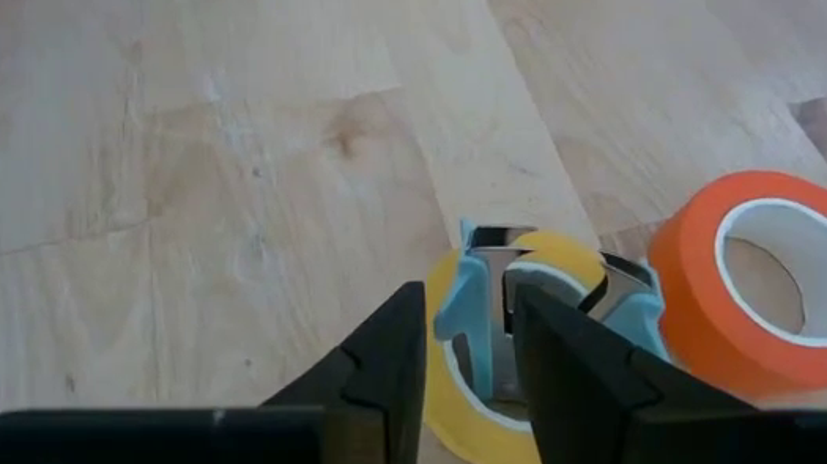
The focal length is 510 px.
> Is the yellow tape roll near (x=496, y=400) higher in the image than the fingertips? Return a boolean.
False
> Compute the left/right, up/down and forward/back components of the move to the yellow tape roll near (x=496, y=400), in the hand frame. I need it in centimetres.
Right 0.9 centimeters; down 3.0 centimeters; forward 0.4 centimeters
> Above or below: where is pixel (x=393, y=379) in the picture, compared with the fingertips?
Below
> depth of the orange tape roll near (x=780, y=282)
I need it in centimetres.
16.0 centimeters
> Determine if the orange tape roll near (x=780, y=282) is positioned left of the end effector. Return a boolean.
False
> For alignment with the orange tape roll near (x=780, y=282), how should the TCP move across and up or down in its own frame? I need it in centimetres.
Right 10.4 centimeters; down 2.1 centimeters
